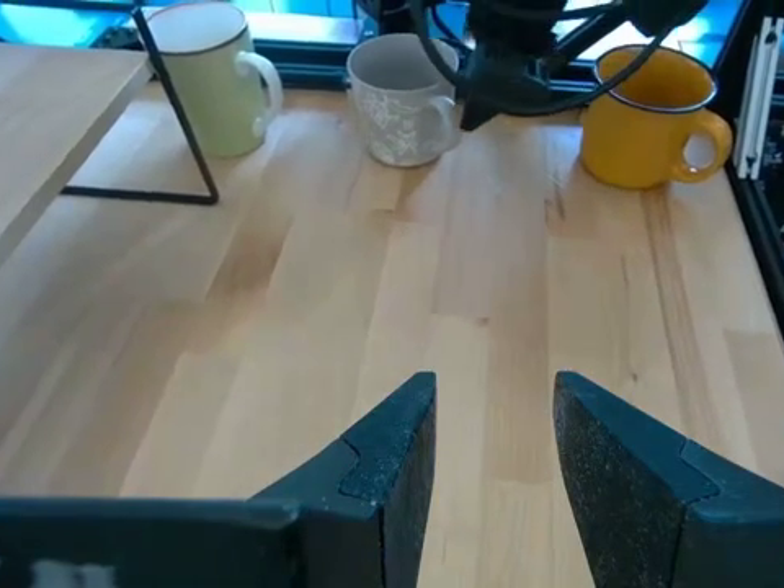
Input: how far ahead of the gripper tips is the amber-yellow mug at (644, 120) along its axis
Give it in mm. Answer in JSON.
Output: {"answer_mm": 398}
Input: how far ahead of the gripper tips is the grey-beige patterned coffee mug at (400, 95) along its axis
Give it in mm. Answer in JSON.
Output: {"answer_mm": 408}
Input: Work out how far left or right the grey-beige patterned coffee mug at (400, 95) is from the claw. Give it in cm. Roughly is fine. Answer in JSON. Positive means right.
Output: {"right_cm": -5}
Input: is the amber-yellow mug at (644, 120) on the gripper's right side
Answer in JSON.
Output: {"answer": true}
